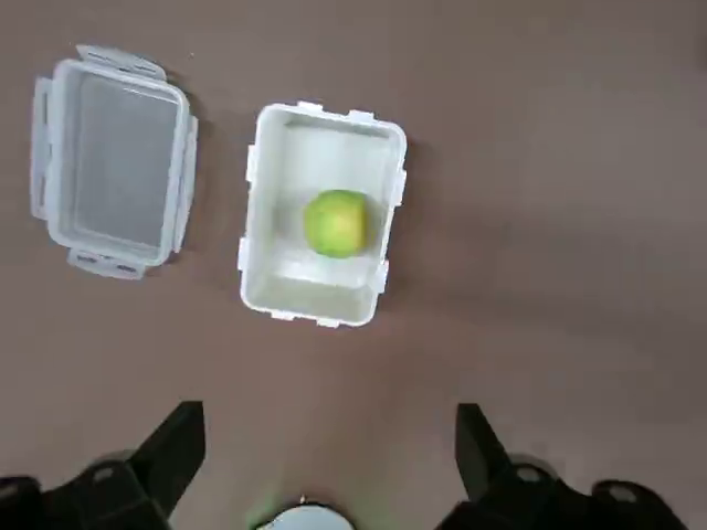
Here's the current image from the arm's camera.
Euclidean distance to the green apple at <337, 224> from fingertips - 34 cm
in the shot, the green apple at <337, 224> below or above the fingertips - above
